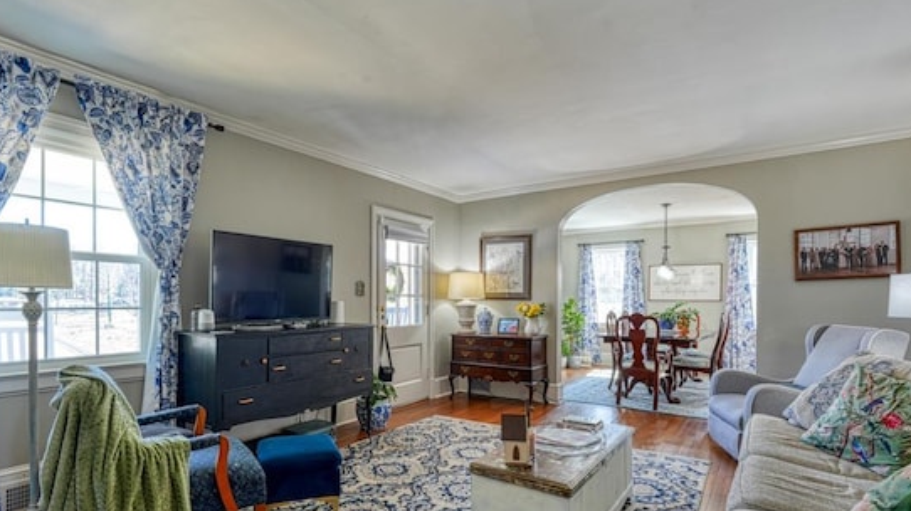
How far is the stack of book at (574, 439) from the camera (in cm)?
244.5
